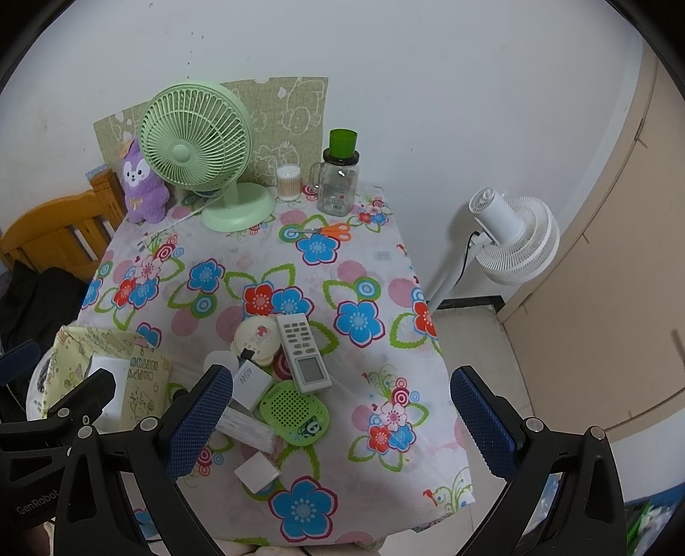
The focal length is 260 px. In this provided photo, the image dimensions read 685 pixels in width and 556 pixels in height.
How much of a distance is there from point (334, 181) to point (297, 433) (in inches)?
17.65

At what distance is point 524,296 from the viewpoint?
112.3cm

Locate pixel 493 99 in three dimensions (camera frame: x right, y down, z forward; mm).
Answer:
(394, -498, 455)

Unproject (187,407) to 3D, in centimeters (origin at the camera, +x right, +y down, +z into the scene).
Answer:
(-5.4, 4.0, 7.5)

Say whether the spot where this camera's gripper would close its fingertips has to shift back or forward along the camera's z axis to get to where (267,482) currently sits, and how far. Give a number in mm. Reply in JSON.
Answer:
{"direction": "forward", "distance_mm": 118}

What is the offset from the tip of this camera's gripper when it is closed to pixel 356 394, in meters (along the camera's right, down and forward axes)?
(0.022, 0.105, 0.219)

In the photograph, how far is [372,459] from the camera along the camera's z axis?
0.295 m

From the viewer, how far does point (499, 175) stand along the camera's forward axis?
2.172 feet

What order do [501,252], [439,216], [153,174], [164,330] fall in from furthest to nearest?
[439,216] → [501,252] → [153,174] → [164,330]

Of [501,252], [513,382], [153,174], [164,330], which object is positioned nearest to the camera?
[164,330]

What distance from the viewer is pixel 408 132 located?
21.61 inches

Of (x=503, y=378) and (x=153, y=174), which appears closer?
(x=153, y=174)

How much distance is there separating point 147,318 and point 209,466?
10.81 inches

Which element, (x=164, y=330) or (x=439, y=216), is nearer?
(x=164, y=330)

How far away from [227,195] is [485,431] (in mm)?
590

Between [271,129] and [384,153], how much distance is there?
0.285 meters

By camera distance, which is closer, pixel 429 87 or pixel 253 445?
pixel 253 445

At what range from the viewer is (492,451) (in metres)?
0.066

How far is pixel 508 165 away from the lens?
629 millimetres

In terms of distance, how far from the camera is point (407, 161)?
0.618 meters

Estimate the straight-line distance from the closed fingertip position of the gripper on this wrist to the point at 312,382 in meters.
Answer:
0.217

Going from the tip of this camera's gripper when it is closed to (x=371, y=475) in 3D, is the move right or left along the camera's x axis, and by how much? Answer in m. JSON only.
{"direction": "right", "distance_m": 0.040}

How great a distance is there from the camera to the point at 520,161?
24.06 inches

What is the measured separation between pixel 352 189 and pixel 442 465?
1.715 ft

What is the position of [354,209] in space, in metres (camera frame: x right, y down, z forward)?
(0.032, -0.192, 0.589)

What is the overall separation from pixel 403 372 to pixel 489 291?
1158 millimetres

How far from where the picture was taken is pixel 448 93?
17.94 inches
